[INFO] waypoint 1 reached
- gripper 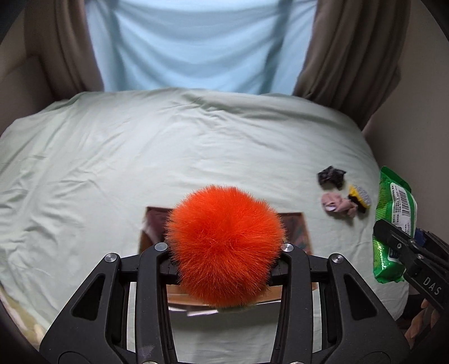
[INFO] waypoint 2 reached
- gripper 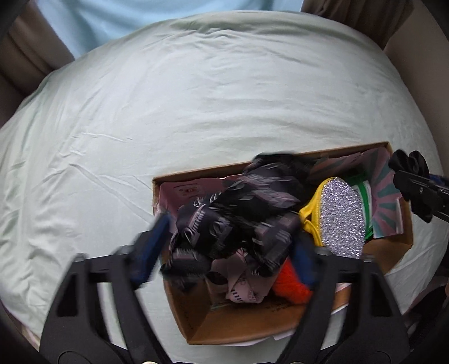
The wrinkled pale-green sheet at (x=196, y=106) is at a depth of 29.0cm.
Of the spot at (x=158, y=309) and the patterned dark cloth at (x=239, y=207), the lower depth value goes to the patterned dark cloth at (x=239, y=207).
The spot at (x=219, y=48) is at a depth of 35.1cm.
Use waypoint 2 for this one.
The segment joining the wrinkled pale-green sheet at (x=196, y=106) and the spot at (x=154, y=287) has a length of 30.5cm.
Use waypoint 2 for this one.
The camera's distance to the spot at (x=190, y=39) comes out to 36.7cm.
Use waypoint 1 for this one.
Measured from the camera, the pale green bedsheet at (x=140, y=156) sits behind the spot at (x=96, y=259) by 20.8cm.
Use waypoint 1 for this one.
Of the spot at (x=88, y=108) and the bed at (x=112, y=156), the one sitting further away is the spot at (x=88, y=108).
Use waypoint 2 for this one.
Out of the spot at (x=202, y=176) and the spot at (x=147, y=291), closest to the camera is the spot at (x=202, y=176).
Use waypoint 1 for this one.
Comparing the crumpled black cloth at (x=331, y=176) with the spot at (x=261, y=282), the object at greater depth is the crumpled black cloth at (x=331, y=176).
